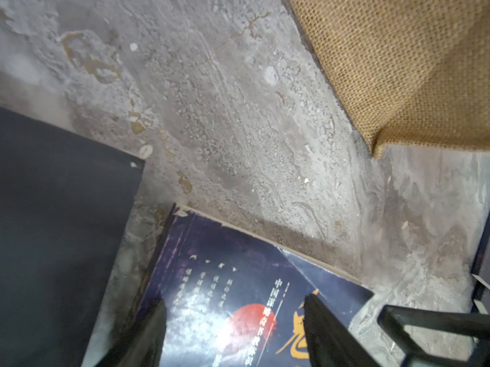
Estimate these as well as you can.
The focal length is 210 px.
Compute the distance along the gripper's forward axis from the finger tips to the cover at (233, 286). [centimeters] Roughly 1.1 cm.
